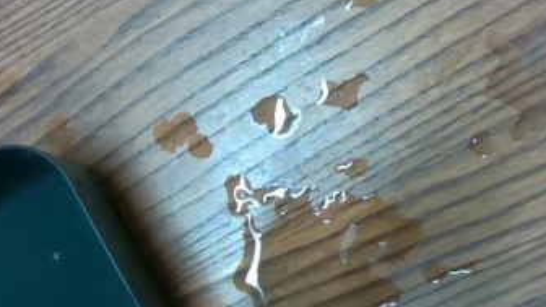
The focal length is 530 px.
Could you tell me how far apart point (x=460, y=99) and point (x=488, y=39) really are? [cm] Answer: 2.6 centimeters
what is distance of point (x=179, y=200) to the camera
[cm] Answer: 23.0 centimeters
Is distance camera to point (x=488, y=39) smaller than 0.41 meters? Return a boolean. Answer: True
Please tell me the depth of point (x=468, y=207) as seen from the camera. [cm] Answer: 21.3 centimeters
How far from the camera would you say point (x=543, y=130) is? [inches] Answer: 8.2 inches
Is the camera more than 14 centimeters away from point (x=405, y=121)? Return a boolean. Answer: True
